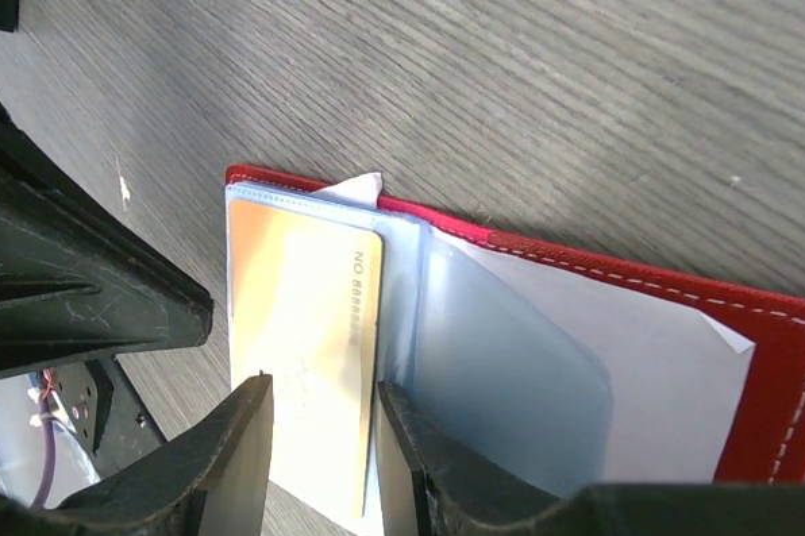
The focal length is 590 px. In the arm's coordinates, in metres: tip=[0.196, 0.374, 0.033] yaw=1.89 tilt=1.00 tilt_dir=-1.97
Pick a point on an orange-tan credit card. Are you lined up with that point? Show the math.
Orange-tan credit card: pixel (304, 273)
Going straight down, the gripper lands at: (344, 383)
Gap right in the picture ≈ -0.013 m
Gap up in the picture ≈ 0.027 m
Picture right, in the arm's axes = (cos(yaw), sin(yaw)) = (cos(1.89), sin(1.89)) = (-0.314, 0.949)
Picture up, in the arm's axes = (-sin(yaw), cos(yaw)) = (-0.949, -0.314)
Move = gap right × picture right + gap up × picture up = -0.013 × (-0.314, 0.949) + 0.027 × (-0.949, -0.314) = (-0.022, -0.021) m
Target = tip + move = (0.196, 0.374) + (-0.022, -0.021) = (0.174, 0.353) m
Distance to move = √((-0.022)² + (-0.021)²) = 0.030 m
Lined up (within 0.02 m)? 0.030 ≥ 0.02, so no
